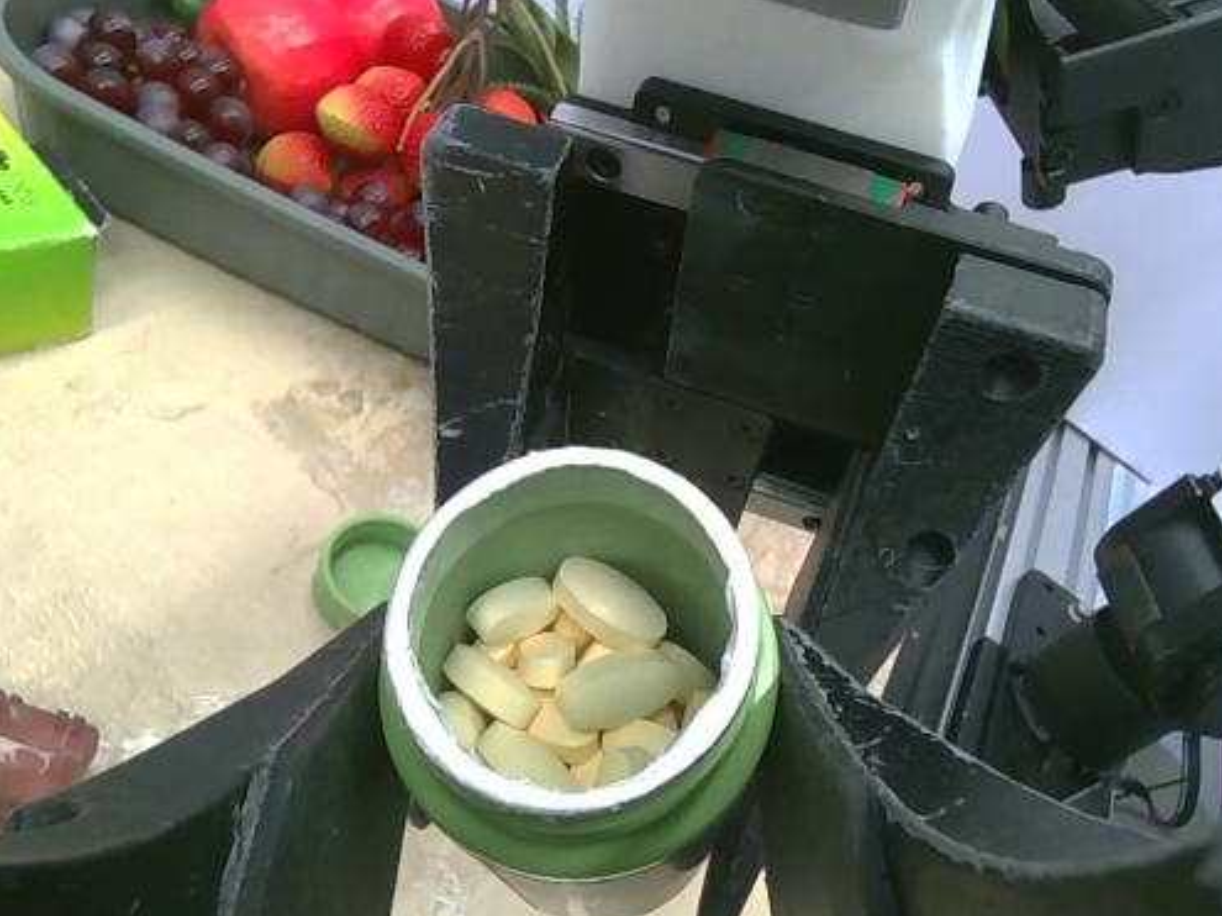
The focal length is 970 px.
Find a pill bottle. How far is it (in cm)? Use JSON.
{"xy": [606, 853], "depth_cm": 10.2}
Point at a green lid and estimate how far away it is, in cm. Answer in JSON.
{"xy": [364, 554], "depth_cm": 37.4}
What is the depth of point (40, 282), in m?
0.349
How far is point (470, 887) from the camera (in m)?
0.317
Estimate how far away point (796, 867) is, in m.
0.107
